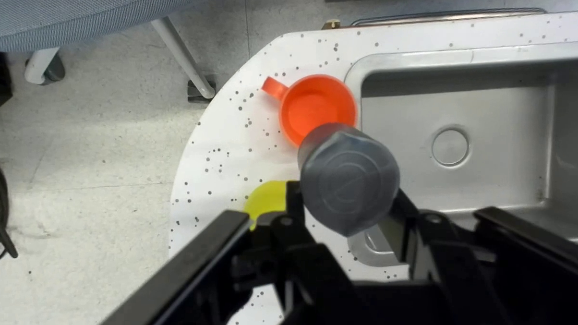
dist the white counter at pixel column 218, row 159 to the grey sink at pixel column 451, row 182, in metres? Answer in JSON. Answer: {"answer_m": 0.244}
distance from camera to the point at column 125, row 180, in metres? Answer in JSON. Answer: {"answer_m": 0.865}
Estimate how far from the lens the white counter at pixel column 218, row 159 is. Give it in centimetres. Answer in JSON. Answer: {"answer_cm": 30.4}
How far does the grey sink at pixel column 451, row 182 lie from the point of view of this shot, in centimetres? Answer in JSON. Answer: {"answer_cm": 37.5}
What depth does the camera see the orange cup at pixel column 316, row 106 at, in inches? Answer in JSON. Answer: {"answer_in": 11.5}
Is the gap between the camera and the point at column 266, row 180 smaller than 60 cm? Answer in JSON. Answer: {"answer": true}
